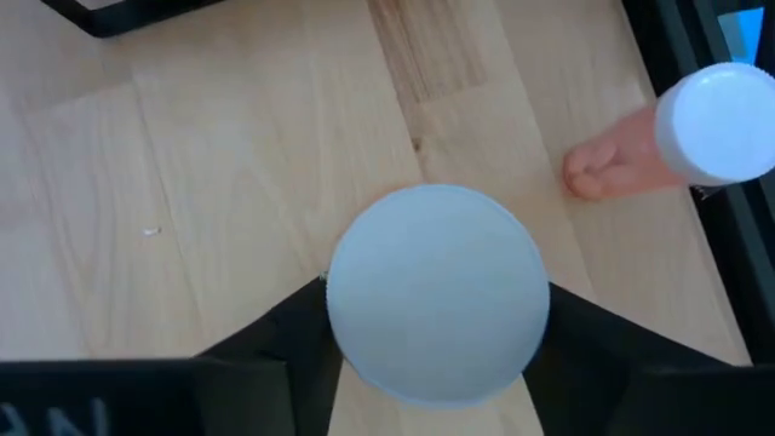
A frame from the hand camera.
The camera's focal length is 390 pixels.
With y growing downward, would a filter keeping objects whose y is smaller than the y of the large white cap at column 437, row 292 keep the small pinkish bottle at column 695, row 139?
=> yes
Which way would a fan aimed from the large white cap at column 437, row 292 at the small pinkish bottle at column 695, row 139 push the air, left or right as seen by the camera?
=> right
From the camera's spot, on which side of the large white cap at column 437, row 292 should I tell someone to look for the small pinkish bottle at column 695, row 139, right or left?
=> right
